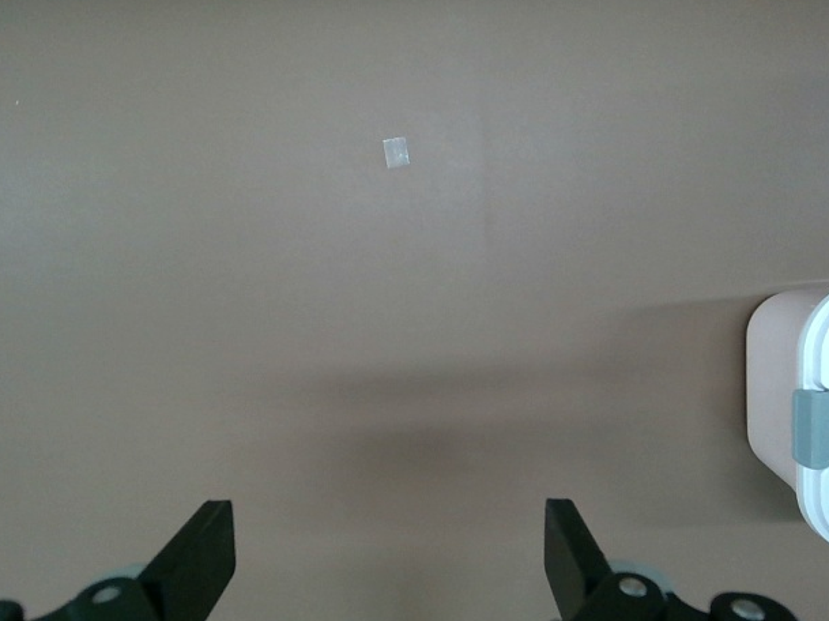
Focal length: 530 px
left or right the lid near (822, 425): right
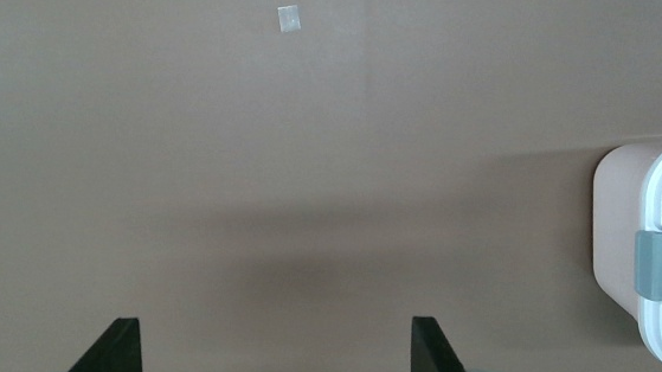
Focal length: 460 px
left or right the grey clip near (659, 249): right
